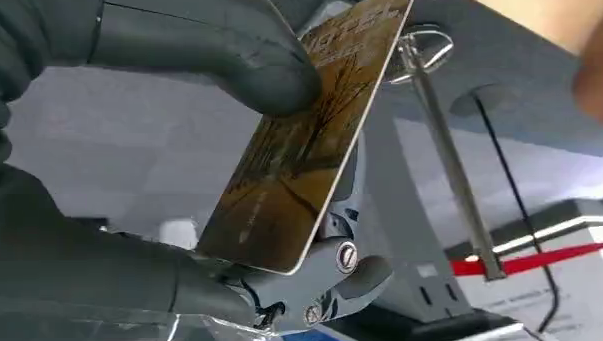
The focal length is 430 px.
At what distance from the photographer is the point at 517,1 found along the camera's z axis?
1.328 feet

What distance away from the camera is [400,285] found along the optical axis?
1.079m

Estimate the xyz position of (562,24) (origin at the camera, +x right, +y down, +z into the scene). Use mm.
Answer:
(280, -157, 456)

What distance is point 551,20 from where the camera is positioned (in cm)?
44.4

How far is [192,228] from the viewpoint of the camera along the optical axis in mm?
3043

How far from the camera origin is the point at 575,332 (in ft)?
15.328

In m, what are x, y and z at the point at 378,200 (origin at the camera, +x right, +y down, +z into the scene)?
(0.211, 0.082, 1.191)

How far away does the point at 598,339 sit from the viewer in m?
4.489

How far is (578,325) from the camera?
183.28 inches

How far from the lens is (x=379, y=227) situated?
1153 millimetres
